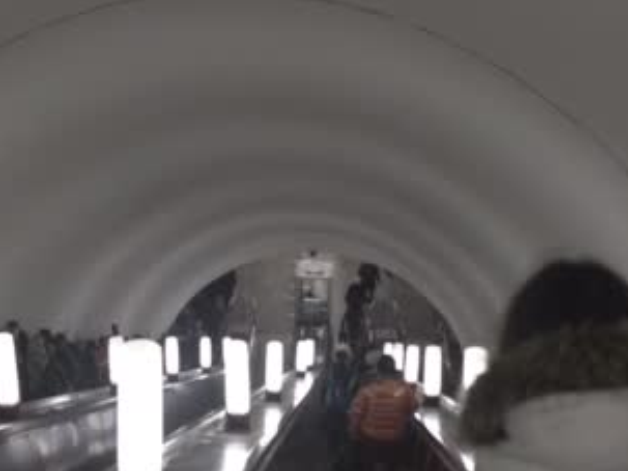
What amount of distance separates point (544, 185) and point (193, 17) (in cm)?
341

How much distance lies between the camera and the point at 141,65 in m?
10.6

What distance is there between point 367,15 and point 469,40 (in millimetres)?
862

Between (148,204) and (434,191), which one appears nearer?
(434,191)

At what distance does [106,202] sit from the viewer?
1587 centimetres

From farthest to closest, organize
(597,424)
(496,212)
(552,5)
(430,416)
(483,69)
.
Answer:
(430,416)
(496,212)
(483,69)
(552,5)
(597,424)

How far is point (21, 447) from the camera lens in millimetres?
10089

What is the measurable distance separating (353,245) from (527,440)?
23.0 m

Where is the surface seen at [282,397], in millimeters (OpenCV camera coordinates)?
(-551, 2818, 20014)

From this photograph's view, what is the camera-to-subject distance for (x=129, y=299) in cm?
2281

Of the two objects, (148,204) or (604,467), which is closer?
(604,467)

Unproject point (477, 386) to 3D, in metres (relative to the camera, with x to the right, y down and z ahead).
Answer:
(0.35, 0.32, 2.49)

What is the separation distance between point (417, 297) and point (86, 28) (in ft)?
93.5

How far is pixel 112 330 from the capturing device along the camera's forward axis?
22.1 meters

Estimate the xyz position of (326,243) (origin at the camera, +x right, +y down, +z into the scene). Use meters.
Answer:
(0.27, 0.19, 26.30)

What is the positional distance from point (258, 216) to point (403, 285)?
15.9 metres

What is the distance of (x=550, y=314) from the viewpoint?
8.21ft

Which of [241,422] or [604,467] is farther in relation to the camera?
[241,422]

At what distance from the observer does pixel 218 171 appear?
16520 mm

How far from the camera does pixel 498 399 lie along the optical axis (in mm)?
2403

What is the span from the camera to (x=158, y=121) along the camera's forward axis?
12.9m

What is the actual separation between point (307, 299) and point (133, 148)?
28412 millimetres

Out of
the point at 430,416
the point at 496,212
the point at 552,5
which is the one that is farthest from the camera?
the point at 430,416
